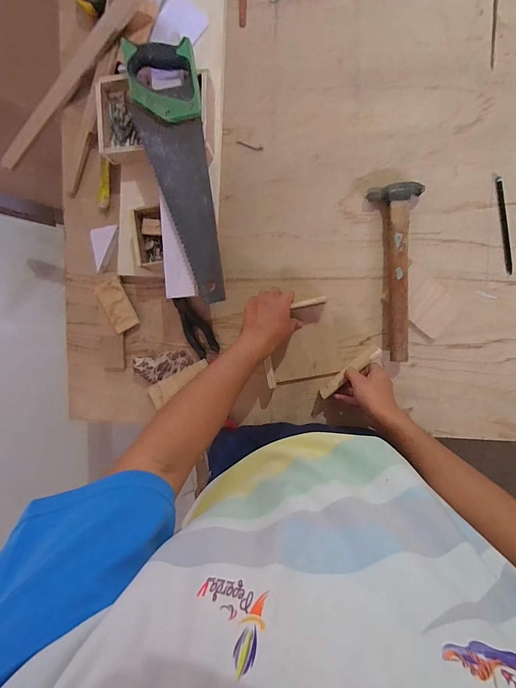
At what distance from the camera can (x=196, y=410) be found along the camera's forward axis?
0.408 meters

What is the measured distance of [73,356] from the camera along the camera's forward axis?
0.712 meters

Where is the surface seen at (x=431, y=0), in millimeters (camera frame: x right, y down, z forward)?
(300, -589, 580)

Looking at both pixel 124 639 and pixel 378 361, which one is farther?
pixel 378 361

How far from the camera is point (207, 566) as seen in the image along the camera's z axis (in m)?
0.229

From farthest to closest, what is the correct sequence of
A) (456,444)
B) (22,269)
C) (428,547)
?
(456,444), (22,269), (428,547)

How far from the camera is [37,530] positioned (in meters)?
0.291

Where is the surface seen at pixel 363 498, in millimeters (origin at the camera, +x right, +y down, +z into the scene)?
(103, 151, 317)

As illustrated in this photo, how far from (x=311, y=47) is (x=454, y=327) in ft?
1.887

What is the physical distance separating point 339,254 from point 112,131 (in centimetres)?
47.9

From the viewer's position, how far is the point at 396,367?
0.604 meters

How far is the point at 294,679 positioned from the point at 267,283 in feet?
1.818

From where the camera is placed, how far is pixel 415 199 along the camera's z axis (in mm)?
592

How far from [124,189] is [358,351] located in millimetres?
546

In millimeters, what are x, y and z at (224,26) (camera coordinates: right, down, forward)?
(-60, -584, 640)

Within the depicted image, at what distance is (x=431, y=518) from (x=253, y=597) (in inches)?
7.43

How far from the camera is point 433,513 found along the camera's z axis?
304 mm

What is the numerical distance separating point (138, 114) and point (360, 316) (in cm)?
51.1

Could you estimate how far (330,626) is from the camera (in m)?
0.195

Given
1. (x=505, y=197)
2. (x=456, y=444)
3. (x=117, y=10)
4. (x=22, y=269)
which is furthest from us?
(x=456, y=444)

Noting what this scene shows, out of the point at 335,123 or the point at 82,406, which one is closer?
the point at 335,123

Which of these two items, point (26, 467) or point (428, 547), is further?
point (26, 467)

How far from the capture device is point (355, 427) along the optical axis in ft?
1.994
